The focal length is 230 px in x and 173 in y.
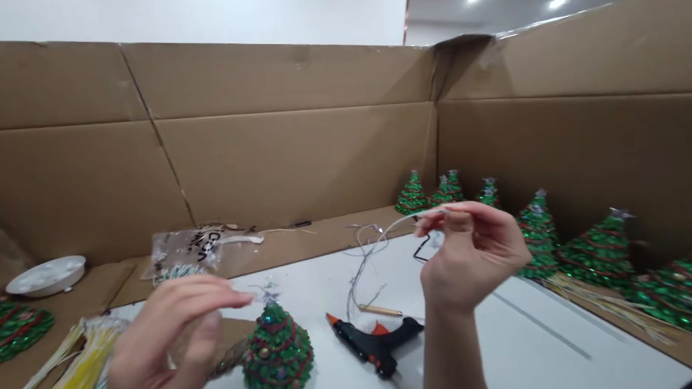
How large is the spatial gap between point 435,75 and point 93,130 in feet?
2.754

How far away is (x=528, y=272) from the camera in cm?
54.6

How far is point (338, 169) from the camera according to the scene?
27.71 inches

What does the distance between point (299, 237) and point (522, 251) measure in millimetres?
558

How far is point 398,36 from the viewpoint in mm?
1676

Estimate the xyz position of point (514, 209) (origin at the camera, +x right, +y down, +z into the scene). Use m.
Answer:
(0.454, 0.048, 0.726)

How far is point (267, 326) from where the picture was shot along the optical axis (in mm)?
291

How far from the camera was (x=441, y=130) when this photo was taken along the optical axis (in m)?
0.738

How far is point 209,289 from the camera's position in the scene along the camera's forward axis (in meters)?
0.155

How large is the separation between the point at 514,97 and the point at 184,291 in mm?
733

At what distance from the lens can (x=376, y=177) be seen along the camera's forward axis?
2.519 feet

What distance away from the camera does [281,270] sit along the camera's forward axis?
55.2 cm

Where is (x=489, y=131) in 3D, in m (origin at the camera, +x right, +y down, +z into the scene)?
(0.363, -0.220, 0.633)

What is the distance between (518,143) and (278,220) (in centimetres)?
69.0

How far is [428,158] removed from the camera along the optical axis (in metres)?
0.806

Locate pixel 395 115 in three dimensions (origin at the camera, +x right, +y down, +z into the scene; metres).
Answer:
(0.144, -0.308, 0.677)

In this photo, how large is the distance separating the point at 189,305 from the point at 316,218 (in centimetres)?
60.5

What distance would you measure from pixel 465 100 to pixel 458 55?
168 mm
